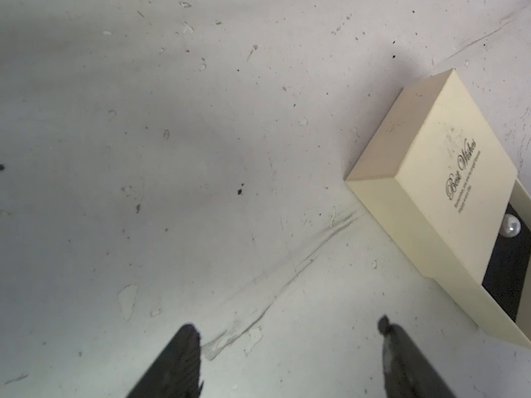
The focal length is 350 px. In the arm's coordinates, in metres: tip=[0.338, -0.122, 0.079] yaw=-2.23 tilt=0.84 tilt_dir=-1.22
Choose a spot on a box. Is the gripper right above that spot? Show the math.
Box: at (432, 177)
Spot straight below the gripper: (221, 304)
Offset right in the image: about 0.093 m
Offset up in the image: about 0.052 m
Image right, in the arm's axes = (cos(yaw), sin(yaw)) = (cos(-2.23), sin(-2.23)) = (-0.612, -0.790)
Image up, in the arm's axes = (-sin(yaw), cos(yaw)) = (0.790, -0.612)
Move = offset right * image right + offset up * image up = 0.093 * (-0.612, -0.790) + 0.052 * (0.790, -0.612) = (-0.016, -0.105) m
Goal = tip + move = (0.338, -0.122) + (-0.016, -0.105) = (0.322, -0.227) m
Distance to move = sqrt((-0.016)^2 + (-0.105)^2) = 0.106 m
Lined up (within 0.02 m)? 0.106 >= 0.02, so no
